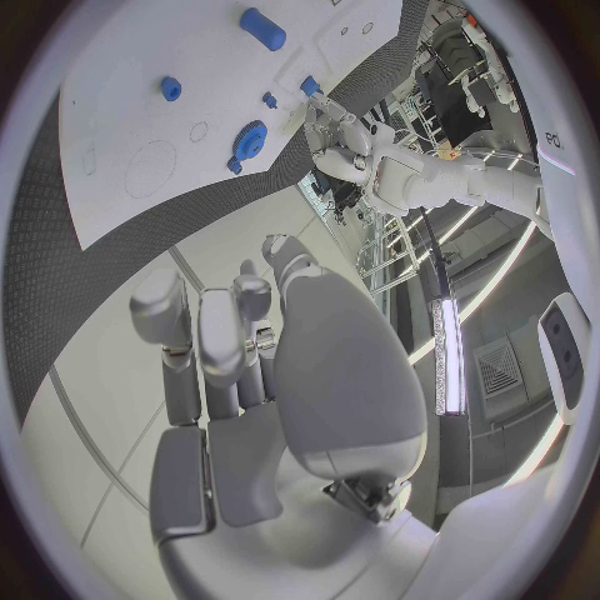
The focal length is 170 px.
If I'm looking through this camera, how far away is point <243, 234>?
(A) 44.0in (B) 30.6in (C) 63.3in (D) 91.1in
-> A
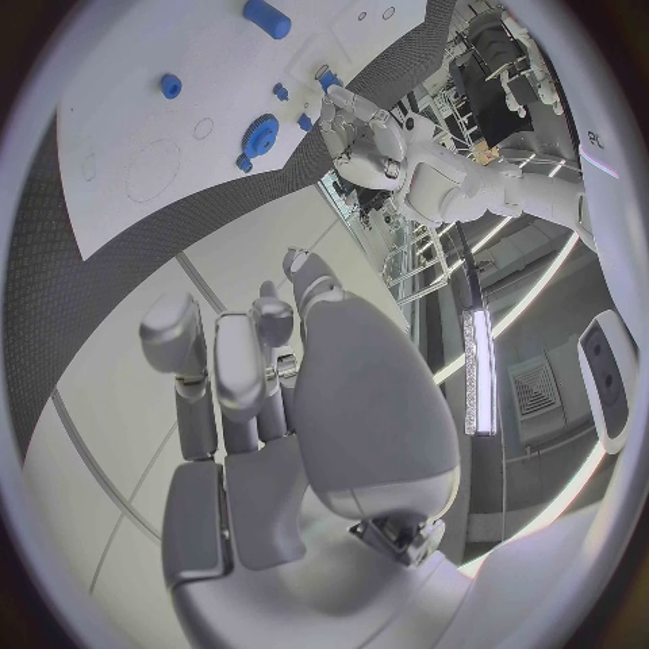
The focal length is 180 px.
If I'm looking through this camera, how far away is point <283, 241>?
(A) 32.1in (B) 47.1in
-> B
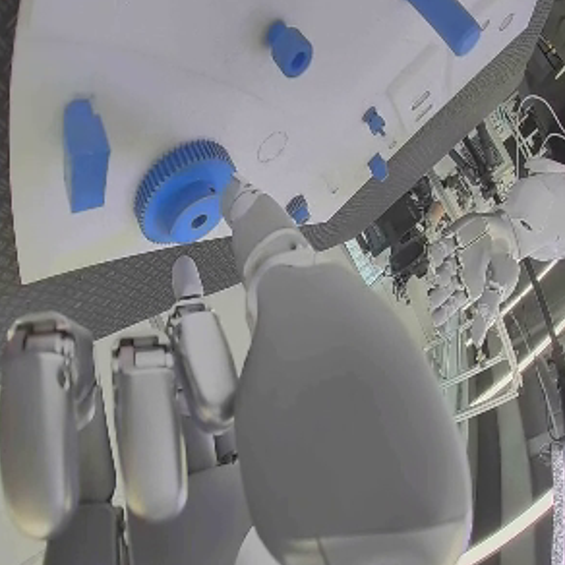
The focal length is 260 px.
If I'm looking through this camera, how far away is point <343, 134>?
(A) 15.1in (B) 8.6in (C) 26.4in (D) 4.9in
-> B
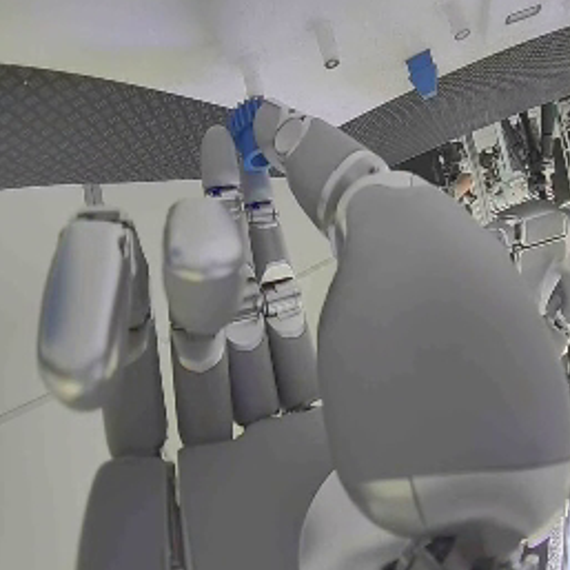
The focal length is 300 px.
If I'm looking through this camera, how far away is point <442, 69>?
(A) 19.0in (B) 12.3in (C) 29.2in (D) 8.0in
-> D
